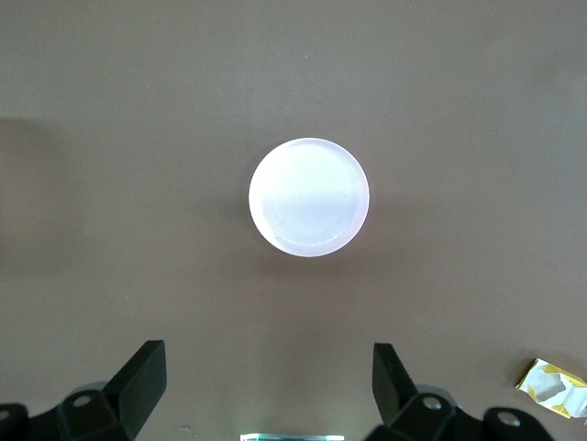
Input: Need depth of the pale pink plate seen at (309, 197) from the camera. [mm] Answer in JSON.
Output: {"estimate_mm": 563}
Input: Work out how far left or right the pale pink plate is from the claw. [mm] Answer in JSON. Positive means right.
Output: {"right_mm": 36}
